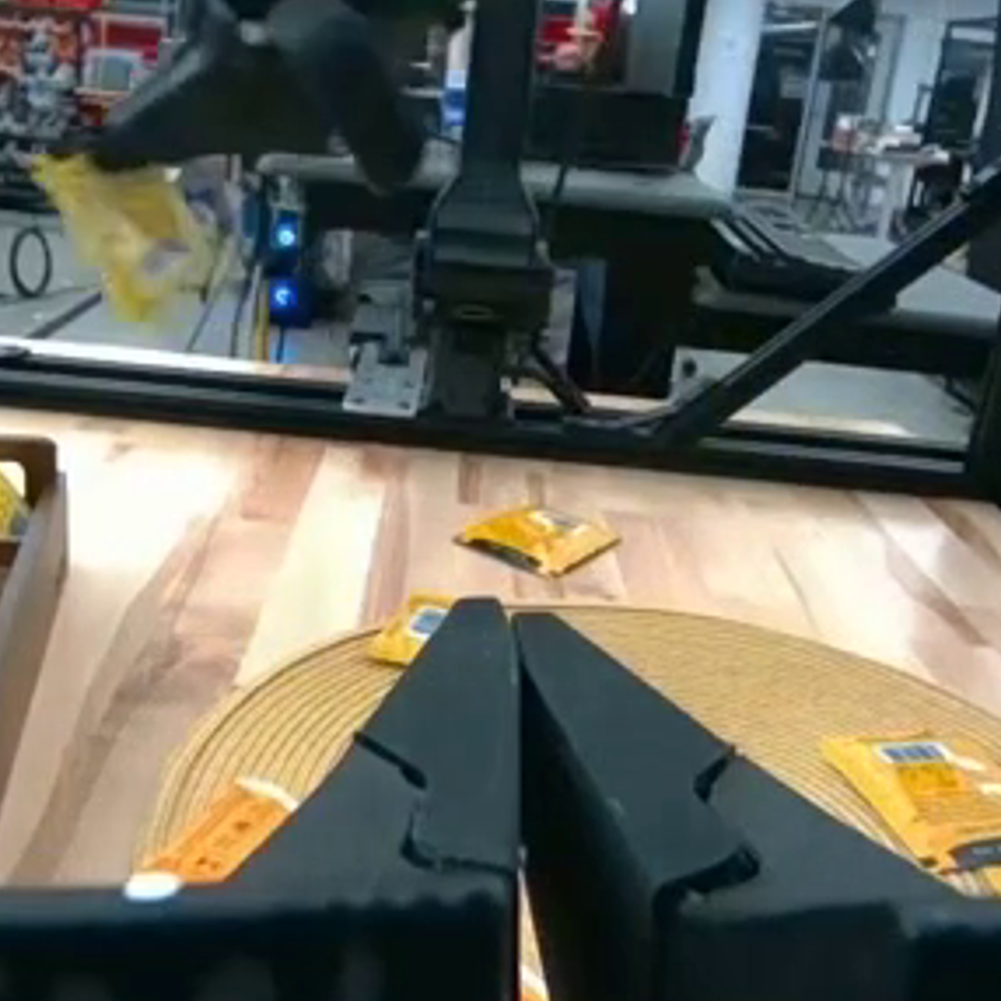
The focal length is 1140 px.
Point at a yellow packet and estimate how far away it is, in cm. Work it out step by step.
Pixel: (537, 537)
Edges: (474, 523), (596, 554)
Size in pixels = sqrt((596 - 474)^2 + (554 - 523)^2) = 126 px
Physical size: about 7.1 cm
Distance from the camera = focal length * physical size / size in pixels = 1140 * 7.1 / 126 = 64.2 cm
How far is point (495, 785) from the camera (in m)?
0.070
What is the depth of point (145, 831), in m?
0.391
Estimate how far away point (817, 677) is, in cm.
51.6
